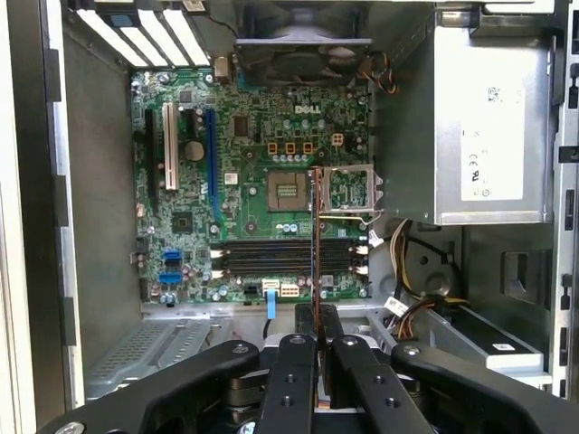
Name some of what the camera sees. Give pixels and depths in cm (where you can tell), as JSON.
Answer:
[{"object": "motherboard", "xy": [182, 235], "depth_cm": 37.8}, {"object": "ram", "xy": [316, 245]}]

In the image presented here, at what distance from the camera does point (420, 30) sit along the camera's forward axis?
0.810 ft

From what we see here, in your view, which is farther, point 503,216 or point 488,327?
point 488,327

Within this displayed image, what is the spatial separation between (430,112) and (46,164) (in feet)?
0.815

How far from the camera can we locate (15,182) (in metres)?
0.212

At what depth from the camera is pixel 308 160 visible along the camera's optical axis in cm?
37.5

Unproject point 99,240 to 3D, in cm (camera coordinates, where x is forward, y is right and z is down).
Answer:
(30.5, -16.4, 1.7)

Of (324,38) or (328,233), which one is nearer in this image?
(324,38)

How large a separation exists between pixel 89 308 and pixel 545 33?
38.0 cm

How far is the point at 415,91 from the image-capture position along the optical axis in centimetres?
26.4

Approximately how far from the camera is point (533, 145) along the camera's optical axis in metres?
0.237

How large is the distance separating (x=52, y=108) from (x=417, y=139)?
0.245m

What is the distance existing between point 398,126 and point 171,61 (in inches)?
8.99

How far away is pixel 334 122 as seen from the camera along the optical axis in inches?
14.69

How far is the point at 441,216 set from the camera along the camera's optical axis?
0.784ft

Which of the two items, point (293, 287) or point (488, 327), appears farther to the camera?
point (293, 287)

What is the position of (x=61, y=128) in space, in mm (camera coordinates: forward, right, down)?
(221, -142, -58)

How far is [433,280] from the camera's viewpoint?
0.399m
